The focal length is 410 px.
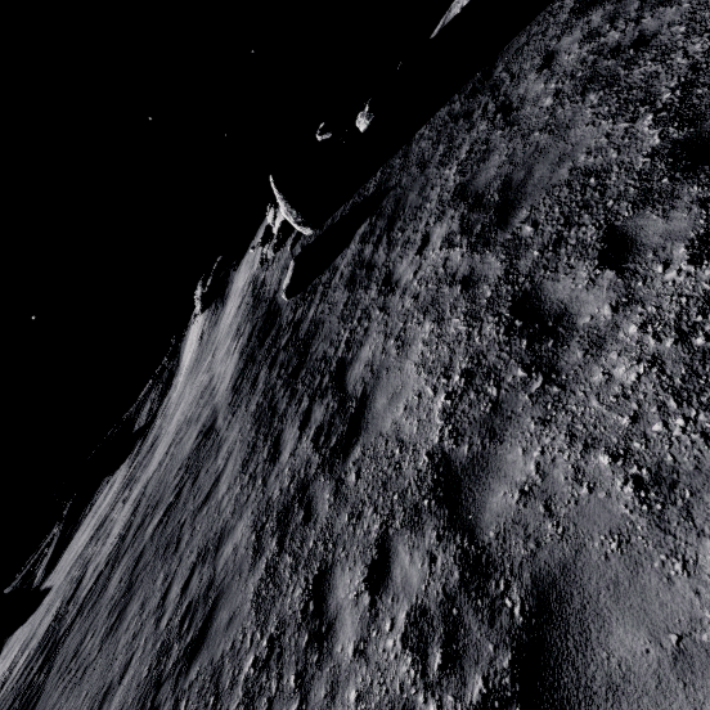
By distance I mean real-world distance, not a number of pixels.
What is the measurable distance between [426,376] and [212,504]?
683cm

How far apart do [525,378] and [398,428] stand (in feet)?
6.16

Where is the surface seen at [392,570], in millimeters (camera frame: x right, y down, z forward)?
(387, 2208, 4137)

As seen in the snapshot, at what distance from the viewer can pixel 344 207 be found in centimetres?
1355

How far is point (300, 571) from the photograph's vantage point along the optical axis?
5.37 metres

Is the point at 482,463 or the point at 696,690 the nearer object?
the point at 696,690

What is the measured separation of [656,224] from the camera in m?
4.02

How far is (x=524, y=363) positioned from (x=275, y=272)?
14020 mm

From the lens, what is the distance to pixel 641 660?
89.3 inches

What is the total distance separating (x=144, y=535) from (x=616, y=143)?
15166mm

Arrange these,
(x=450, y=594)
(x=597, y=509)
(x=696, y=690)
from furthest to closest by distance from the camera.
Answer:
(x=450, y=594) → (x=597, y=509) → (x=696, y=690)

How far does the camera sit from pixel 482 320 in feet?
17.2

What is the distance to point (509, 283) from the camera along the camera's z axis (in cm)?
523

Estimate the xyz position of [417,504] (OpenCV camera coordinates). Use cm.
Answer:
(67, 163, 440)

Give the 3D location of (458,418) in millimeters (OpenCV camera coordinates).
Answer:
(1163, 719, 4600)

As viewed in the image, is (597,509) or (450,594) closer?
(597,509)

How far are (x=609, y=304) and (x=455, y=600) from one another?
3.04 metres

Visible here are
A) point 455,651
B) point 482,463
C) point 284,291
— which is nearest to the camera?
point 455,651

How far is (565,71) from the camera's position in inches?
283

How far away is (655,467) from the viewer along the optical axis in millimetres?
2796

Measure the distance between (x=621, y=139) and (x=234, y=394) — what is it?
1185 cm

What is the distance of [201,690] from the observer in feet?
18.4
